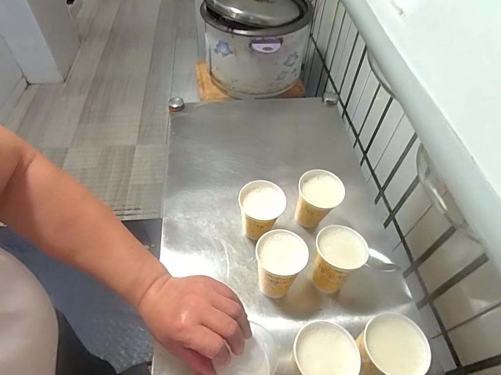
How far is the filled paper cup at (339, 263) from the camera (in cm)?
52.8
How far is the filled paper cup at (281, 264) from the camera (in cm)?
51.9
